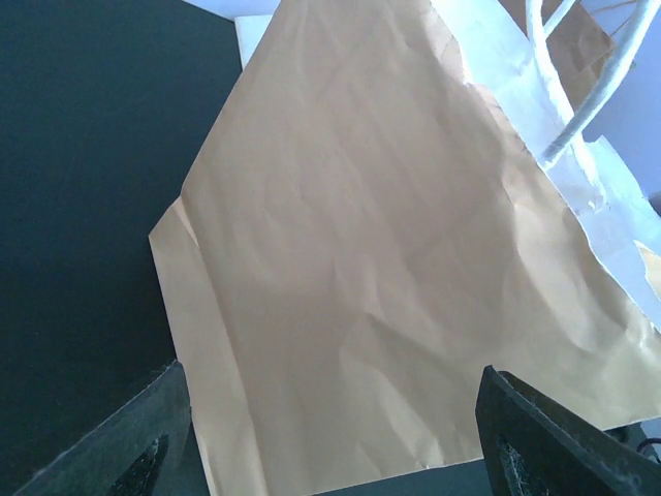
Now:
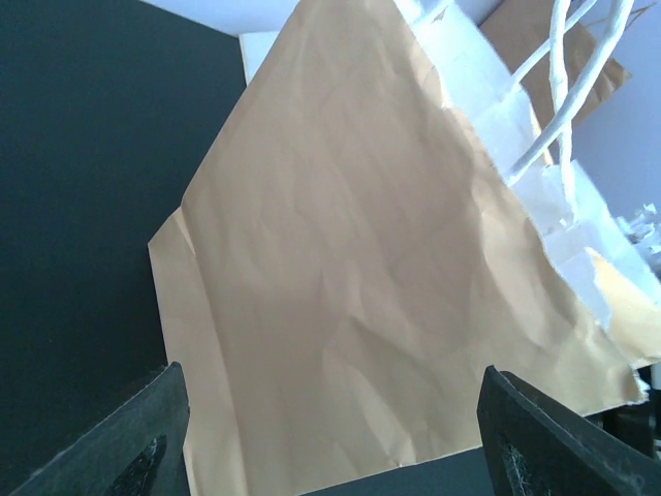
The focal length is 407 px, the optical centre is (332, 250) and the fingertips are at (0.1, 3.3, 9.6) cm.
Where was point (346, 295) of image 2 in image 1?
[362, 290]
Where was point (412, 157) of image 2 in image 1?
[430, 140]
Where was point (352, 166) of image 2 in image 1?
[362, 150]
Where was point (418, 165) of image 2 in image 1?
[436, 148]
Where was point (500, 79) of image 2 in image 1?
[517, 50]
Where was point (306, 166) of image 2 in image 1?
[311, 149]
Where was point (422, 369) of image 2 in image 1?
[448, 369]
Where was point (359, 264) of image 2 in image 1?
[371, 254]
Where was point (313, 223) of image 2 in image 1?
[321, 211]
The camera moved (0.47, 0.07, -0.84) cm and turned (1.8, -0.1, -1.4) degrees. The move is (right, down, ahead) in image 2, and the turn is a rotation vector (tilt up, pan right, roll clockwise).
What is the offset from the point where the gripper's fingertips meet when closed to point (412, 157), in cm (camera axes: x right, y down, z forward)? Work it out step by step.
Match in image 1: (430, 140)
Lens distortion: small
With the camera's turn undone = (430, 140) rotated by (-1.8, 0.1, 1.4) degrees = (432, 156)
Disparity in x = 432 - 412 = 20 px
Pixels from centre = 432 - 332 = 100 px
Depth = (focal length * move right - pixels from centre * move ahead) / disparity = (407 * 0.47 - 100 * (-0.84)) / 20 = (191.29 - (-84)) / 20 = 275.29 / 20 = 13.8 cm
Right of the camera = (x - centre x) * depth / focal length = (412 - 332) * 13.8 / 407 = 2.7 cm
Down from the camera = (y - centre y) * depth / focal length = (157 - 250) * 13.8 / 407 = -3.2 cm
From the fingertips = (right, down, depth) - fingertips = (2.7, -3.2, 13.8) - (0.1, 3.3, 9.6) = (2.6, -6.5, 4.2) cm
Between the fingers? no
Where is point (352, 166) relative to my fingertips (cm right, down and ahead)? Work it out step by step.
Match in image 1: (362, 150)
Lens distortion: small
With the camera's turn undone = (362, 150) rotated by (-1.8, 0.1, 1.4) degrees = (365, 164)
Disparity in x = 365 - 352 = 13 px
Pixels from centre = 365 - 332 = 33 px
Depth = (focal length * move right - pixels from centre * move ahead) / disparity = (407 * 0.47 - 33 * (-0.84)) / 13 = (191.29 - (-27.72)) / 13 = 219.01 / 13 = 16.8 cm
Right of the camera = (x - centre x) * depth / focal length = (352 - 332) * 16.8 / 407 = 0.8 cm
Down from the camera = (y - centre y) * depth / focal length = (166 - 250) * 16.8 / 407 = -3.5 cm
From the fingertips = (right, down, depth) - fingertips = (0.8, -3.5, 16.8) - (0.1, 3.3, 9.6) = (0.7, -6.8, 7.2) cm
Between the fingers? no
